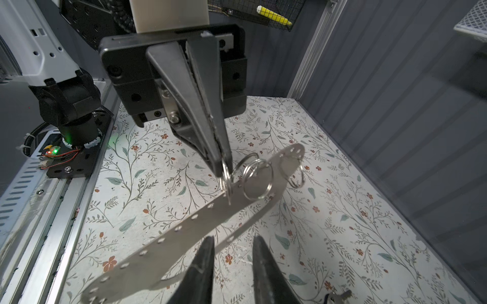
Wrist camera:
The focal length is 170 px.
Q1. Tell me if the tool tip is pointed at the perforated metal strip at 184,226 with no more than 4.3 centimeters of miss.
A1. Yes.

